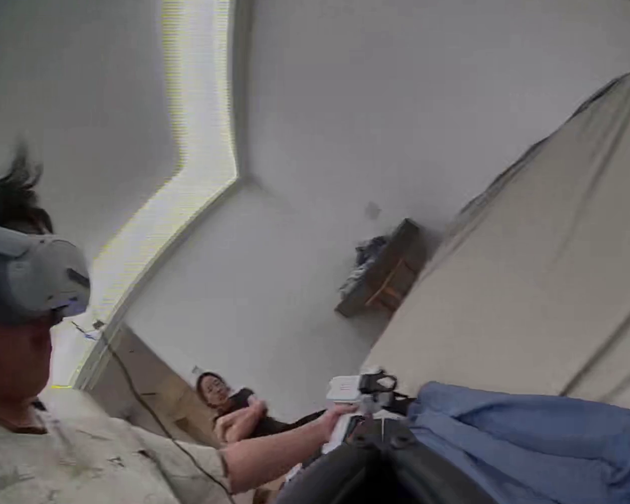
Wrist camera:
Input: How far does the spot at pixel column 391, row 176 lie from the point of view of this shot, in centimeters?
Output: about 184.4 cm
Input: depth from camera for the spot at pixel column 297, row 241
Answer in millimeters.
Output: about 2788 mm
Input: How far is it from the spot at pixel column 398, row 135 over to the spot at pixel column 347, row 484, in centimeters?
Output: about 175.6 cm
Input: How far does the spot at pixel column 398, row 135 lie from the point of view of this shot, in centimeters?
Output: about 157.3 cm
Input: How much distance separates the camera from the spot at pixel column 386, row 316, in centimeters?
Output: about 256.1 cm
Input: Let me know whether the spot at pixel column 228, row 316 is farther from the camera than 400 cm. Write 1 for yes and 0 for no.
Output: 0
